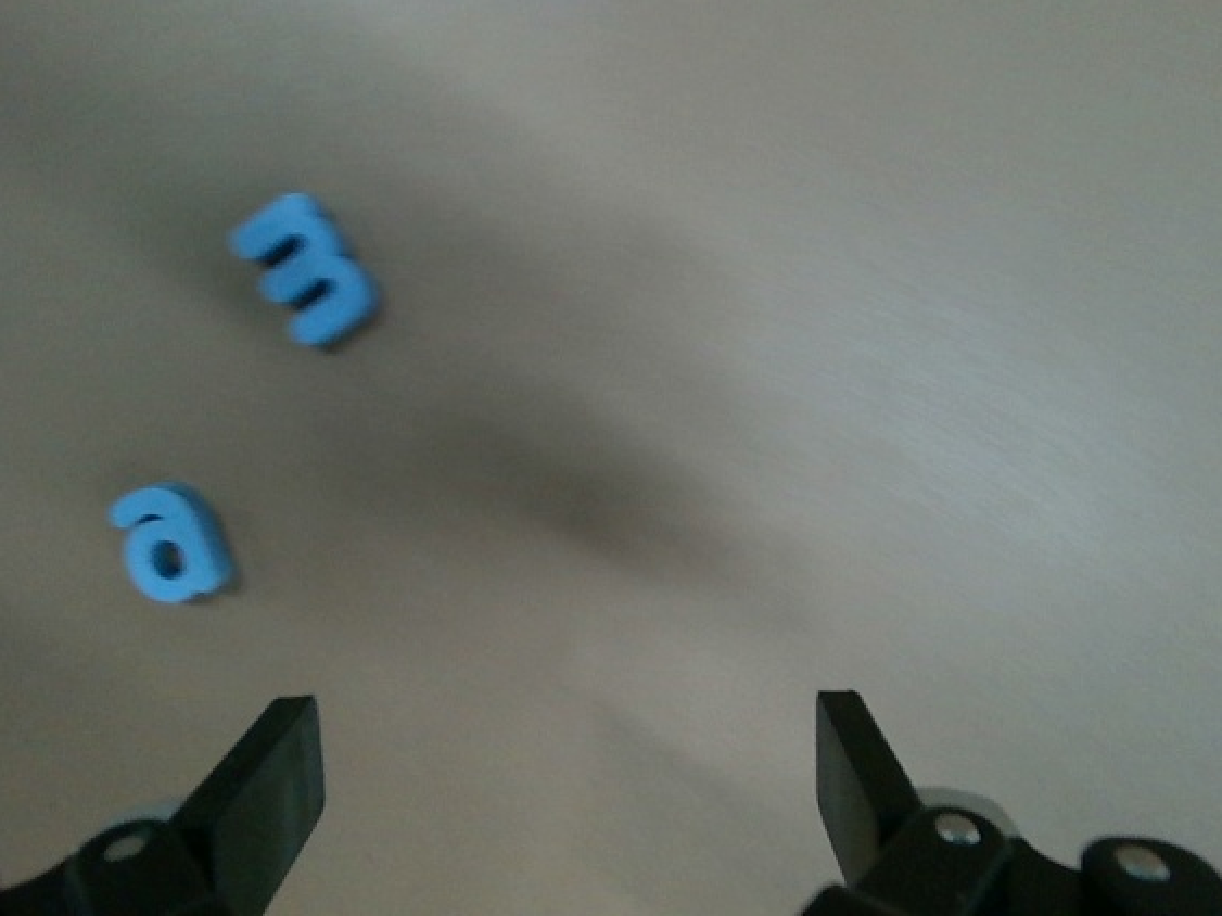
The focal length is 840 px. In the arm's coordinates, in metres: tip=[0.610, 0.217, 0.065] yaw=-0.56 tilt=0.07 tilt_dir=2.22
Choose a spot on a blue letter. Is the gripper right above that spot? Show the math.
Blue letter: at (313, 276)
Where the gripper would land: (600, 590)
Gap right in the picture ≈ -0.073 m
Gap up in the picture ≈ 0.086 m
Picture right, in the arm's axes = (cos(yaw), sin(yaw)) = (cos(-0.56), sin(-0.56)) = (0.847, -0.531)
Picture up, in the arm's axes = (-sin(yaw), cos(yaw)) = (0.531, 0.847)
Move = gap right × picture right + gap up × picture up = -0.073 × (0.847, -0.531) + 0.086 × (0.531, 0.847) = (-0.016, 0.112) m
Goal = tip + move = (0.610, 0.217) + (-0.016, 0.112) = (0.594, 0.329) m
Distance to move = √((-0.016)² + 0.112²) = 0.113 m
Lined up (within 0.02 m)? 0.113 ≥ 0.02, so no
